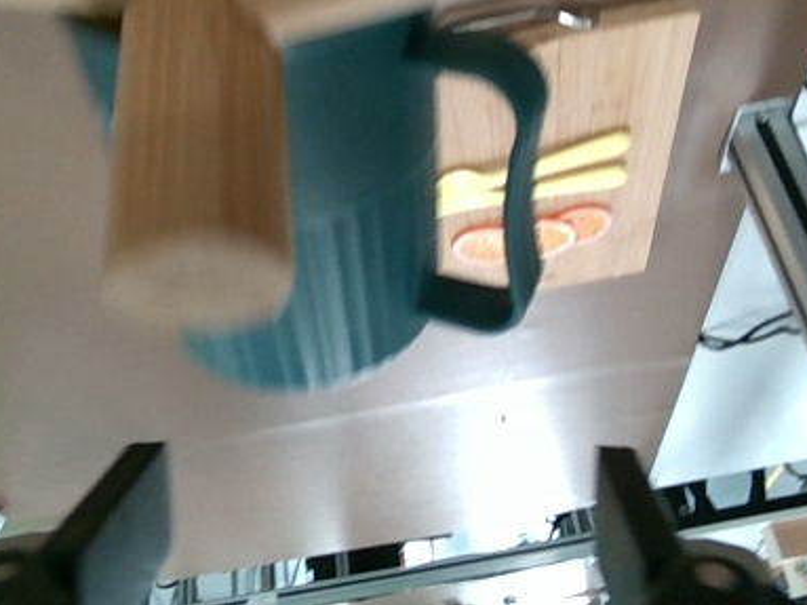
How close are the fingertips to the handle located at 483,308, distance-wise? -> 1.9 inches
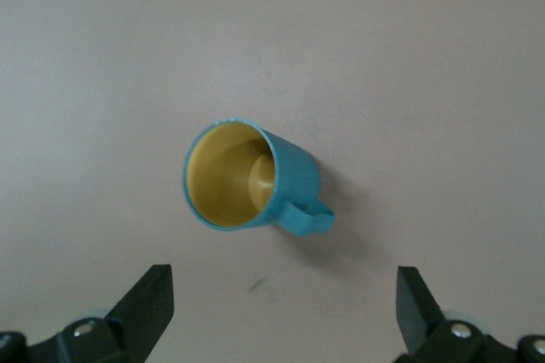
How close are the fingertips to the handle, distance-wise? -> 4.2 inches
